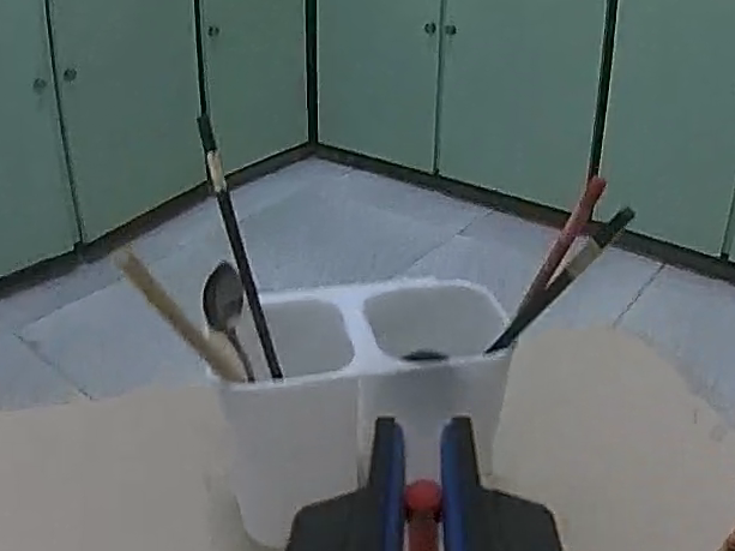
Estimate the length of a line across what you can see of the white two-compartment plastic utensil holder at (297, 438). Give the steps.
Real size ≈ 13.3 cm
Edges: (227, 423), (504, 395)
Size in the image = √((504 − 227)² + (423 − 395)²) = 278 px
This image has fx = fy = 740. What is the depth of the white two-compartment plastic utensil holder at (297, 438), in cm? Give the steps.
Depth = focal length × real size / size in the image = 740 × 13.3 / 278 = 35.4 cm
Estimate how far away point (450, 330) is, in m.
0.399
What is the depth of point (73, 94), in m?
1.503
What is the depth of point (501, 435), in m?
0.464
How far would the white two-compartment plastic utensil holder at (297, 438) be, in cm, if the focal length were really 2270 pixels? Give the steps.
Depth = focal length × real size / size in the image = 2270 × 13.3 / 278 = 108.6 cm
